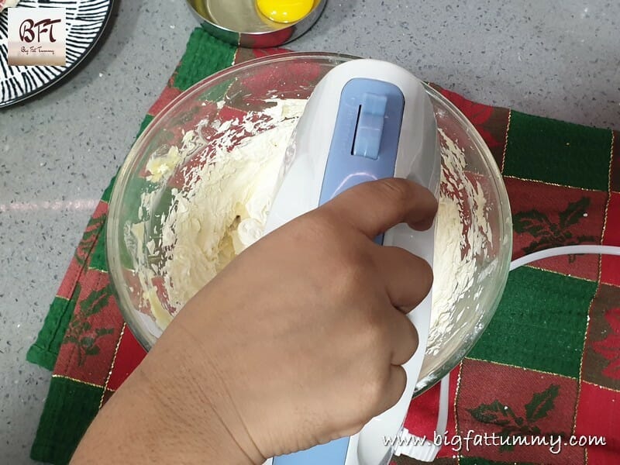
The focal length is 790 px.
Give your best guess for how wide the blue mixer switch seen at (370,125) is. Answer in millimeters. Best guess: 13 mm.
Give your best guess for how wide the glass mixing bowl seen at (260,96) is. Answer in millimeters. Best guess: 243 mm.
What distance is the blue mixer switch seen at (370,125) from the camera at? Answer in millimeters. Roughly 396 mm.
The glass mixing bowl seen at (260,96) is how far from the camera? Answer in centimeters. It's roughly 51.2 cm from the lens.
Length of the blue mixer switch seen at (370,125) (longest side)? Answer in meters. It comes to about 0.031 m.
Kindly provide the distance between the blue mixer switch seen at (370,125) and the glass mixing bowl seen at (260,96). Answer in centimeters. The distance is about 13.6 cm.
